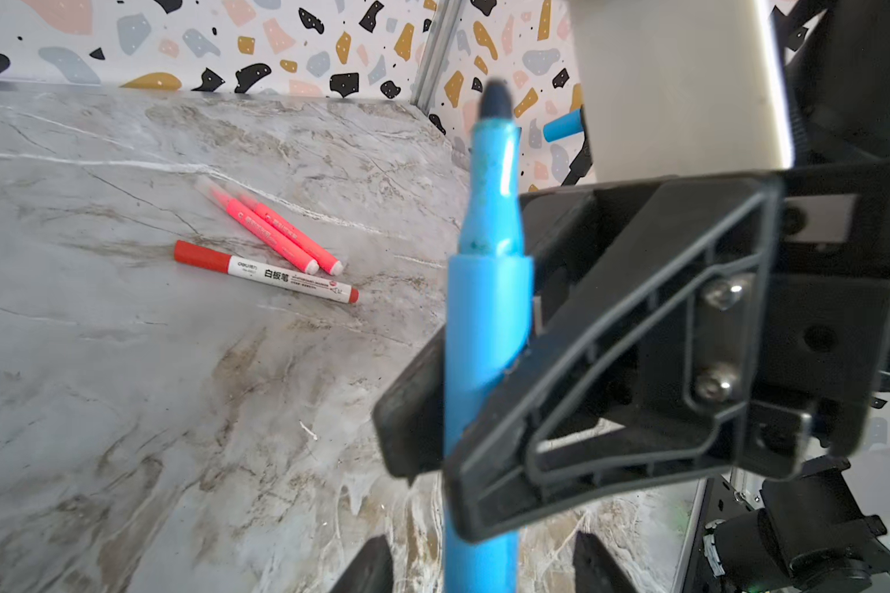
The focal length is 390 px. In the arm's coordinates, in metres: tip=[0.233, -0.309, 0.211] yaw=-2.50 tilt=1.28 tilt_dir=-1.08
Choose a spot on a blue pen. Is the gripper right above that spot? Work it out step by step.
Blue pen: pixel (486, 335)
Going straight down, the gripper lands at: (487, 555)
Offset right in the picture ≈ -0.024 m
Offset up in the picture ≈ 0.017 m
Picture right, in the arm's axes = (cos(yaw), sin(yaw)) = (cos(-2.50), sin(-2.50)) = (-0.801, -0.598)
Picture up, in the arm's axes = (-sin(yaw), cos(yaw)) = (0.598, -0.801)
Move = offset right × picture right + offset up × picture up = -0.024 × (-0.801, -0.598) + 0.017 × (0.598, -0.801) = (0.029, 0.001) m
Goal = tip + move = (0.233, -0.309) + (0.029, 0.001) = (0.262, -0.308) m
Distance to move = √(0.029² + 0.001²) = 0.029 m
Lined up (within 0.02 m)? 0.029 ≥ 0.02, so no
